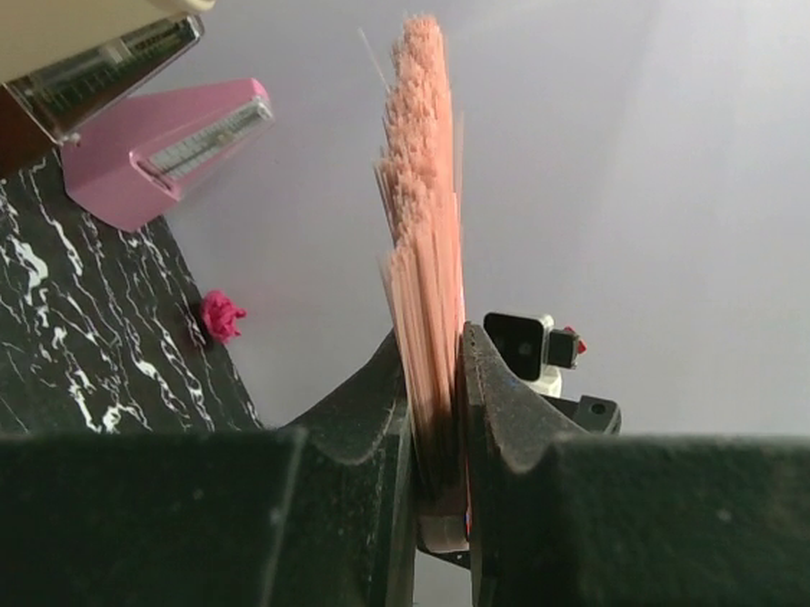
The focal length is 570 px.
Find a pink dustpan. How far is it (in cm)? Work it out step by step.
Pixel: (135, 160)
Opposite edges: (79, 204), (239, 79)
Apparent span = sqrt((239 - 79)**2 + (204 - 79)**2) = 203 px
True span ~ 19.4 cm
Depth = focal length * true span / apparent span = 570 * 19.4 / 203 = 54.5 cm
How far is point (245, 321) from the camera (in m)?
0.728
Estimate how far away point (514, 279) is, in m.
0.722
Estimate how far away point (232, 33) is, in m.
0.723
